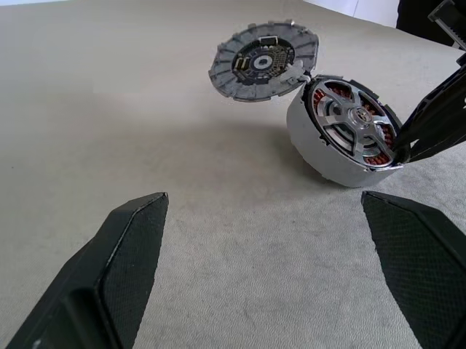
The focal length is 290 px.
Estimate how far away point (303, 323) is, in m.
0.146
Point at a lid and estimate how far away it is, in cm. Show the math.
Pixel: (267, 59)
Edge pixels: (261, 24), (266, 99)
Span in pixels = sqrt((266 - 261)^2 + (99 - 24)^2) = 75 px
Physical span ≈ 5.4 cm
Distance from the camera = focal length * physical span / span in pixels = 290 * 5.4 / 75 = 20.9 cm
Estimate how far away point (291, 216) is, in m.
0.196
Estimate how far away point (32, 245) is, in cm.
16.8
